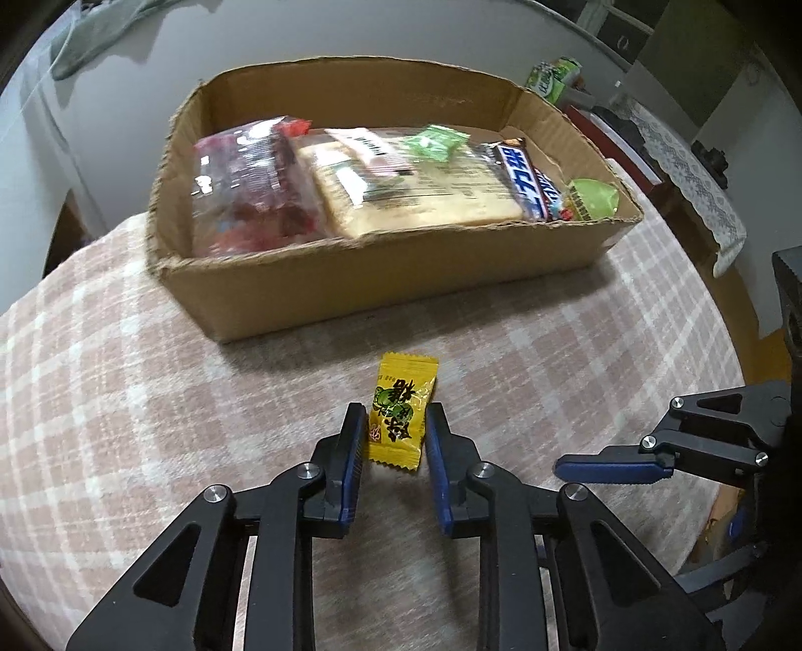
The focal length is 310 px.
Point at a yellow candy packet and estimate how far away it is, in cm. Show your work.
Pixel: (405, 383)
Edges: (389, 464), (410, 355)
Size in pixels = √((410 − 389)² + (464 − 355)²) = 111 px
Actual size ≈ 4.6 cm
Distance from the camera = focal length × actual size / size in pixels = 310 × 4.6 / 111 = 12.8 cm
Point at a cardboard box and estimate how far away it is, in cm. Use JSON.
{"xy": [238, 297], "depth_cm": 9.1}
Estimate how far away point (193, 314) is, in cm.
9.3
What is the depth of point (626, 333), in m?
0.178
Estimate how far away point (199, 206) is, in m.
0.078
